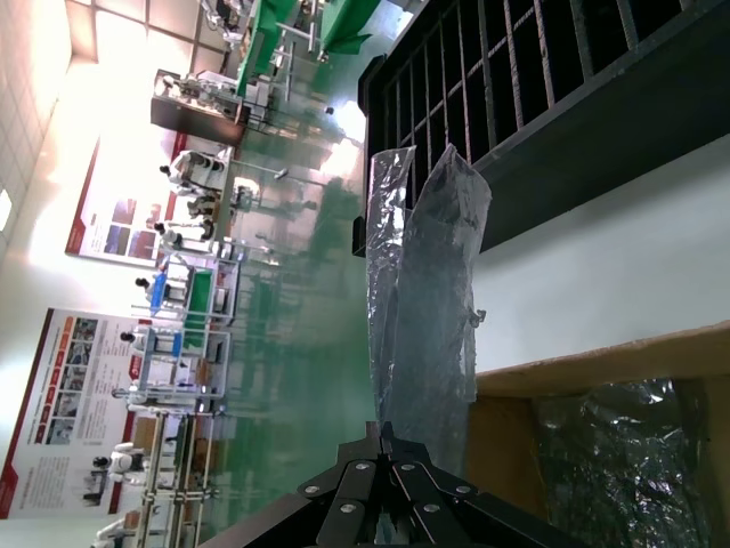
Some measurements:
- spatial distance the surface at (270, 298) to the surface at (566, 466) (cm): 466
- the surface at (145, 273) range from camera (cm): 688
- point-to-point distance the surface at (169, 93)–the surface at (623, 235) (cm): 727
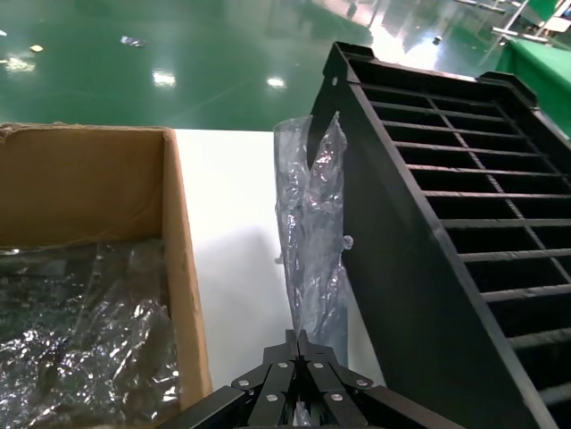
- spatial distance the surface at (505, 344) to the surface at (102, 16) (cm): 256
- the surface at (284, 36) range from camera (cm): 264
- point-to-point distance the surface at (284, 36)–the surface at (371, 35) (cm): 94
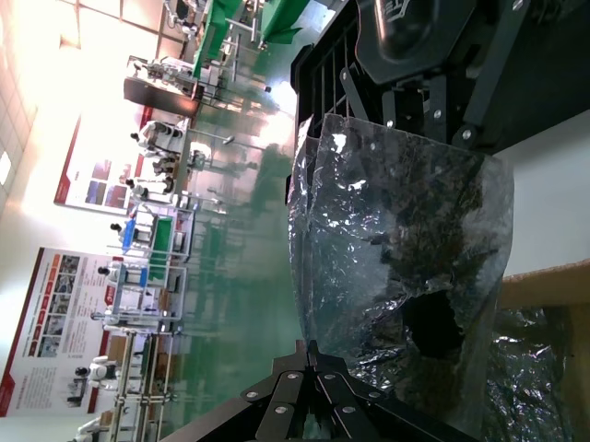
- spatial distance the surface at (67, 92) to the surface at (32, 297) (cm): 386
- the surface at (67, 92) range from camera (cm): 688
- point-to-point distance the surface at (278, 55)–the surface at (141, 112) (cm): 443
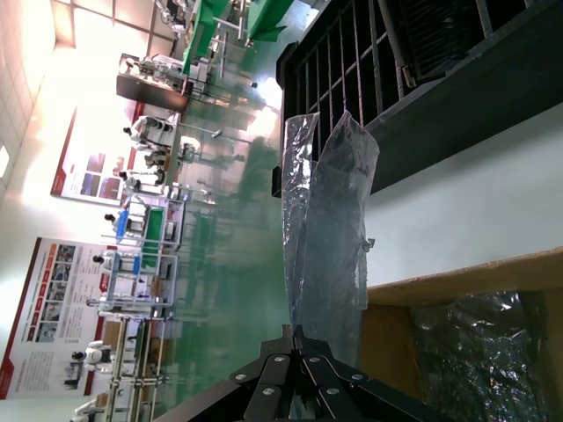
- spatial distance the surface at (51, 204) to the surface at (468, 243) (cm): 756
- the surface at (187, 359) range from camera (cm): 472
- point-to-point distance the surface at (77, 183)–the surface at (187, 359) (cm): 421
